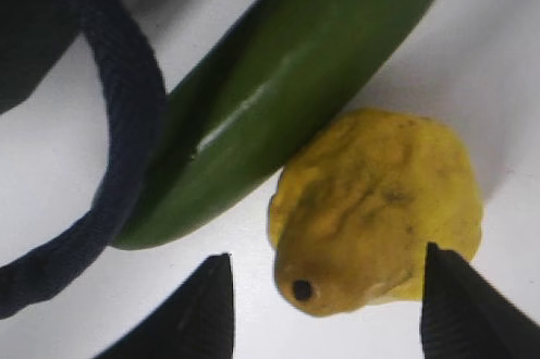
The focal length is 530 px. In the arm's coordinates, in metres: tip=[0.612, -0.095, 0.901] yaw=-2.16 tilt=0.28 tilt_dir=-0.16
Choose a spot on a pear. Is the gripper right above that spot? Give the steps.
Pear: pixel (381, 211)
Going straight down, the gripper lands at: (335, 263)
Error right in the picture ≈ 0.012 m
Error up in the picture ≈ 0.011 m
Picture right, in the arm's axes = (cos(yaw), sin(yaw)) = (cos(-2.16), sin(-2.16)) = (-0.556, -0.831)
Picture up, in the arm's axes = (-sin(yaw), cos(yaw)) = (0.831, -0.556)
Move = error right × picture right + error up × picture up = 0.012 × (-0.556, -0.831) + 0.011 × (0.831, -0.556) = (0.002, -0.016) m
Goal = tip + move = (0.612, -0.095) + (0.002, -0.016) = (0.614, -0.111) m
Distance to move = √(0.002² + (-0.016)²) = 0.016 m
Lined up (within 0.02 m)? 0.016 < 0.02, so yes
